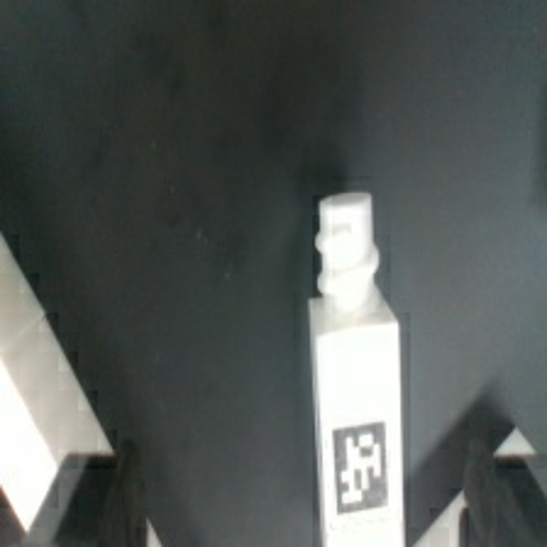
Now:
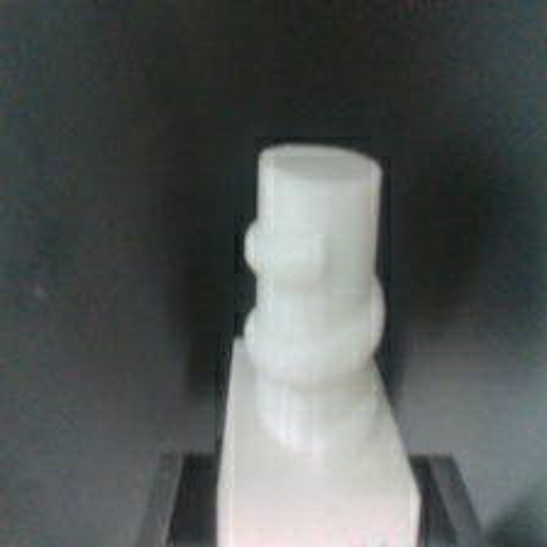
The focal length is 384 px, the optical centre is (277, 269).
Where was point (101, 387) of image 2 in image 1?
[257, 327]
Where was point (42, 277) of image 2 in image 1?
[231, 267]
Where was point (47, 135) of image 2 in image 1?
[240, 194]
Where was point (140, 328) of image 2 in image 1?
[280, 293]
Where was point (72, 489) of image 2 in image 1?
[237, 390]
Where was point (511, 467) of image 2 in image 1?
[482, 362]
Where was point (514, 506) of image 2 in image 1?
[485, 387]
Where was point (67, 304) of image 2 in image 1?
[242, 281]
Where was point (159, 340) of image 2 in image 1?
[290, 299]
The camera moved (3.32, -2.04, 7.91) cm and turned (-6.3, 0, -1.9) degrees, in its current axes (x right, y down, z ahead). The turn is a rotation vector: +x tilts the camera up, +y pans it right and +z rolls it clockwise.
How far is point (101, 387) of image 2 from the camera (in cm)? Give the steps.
In image 1: (257, 327)
Lens distortion: small, but non-square pixels can throw off triangulation
Depth by eye ≈ 9.2 cm
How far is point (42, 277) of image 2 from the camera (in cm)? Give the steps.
In image 1: (231, 267)
Lens distortion: small
Corrected for the turn = (231, 267) rotated by (6.3, 0, 1.9) degrees = (231, 223)
Parallax in x = 231 - 42 = 189 px
Pixels from centre = 231 - 277 = -46 px
Depth = (focal length × move right - pixels from centre × move ahead) / parallax = (384 × 3.32 - (-46) × 7.91) / 189 = (1274.88 - (-363.86)) / 189 = 1638.74 / 189 = 8.7 cm
